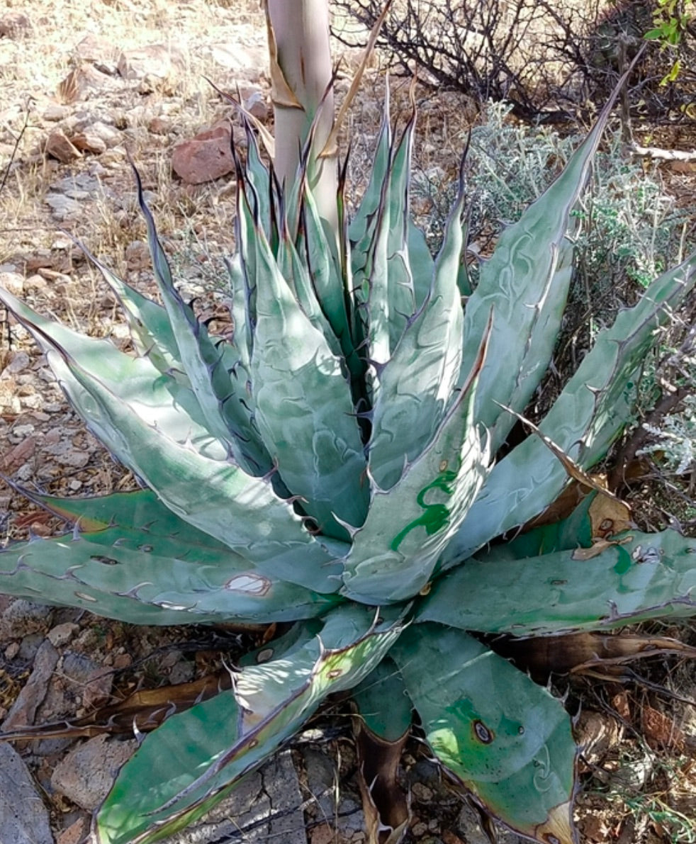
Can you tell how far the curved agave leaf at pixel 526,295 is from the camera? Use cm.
120 centimetres
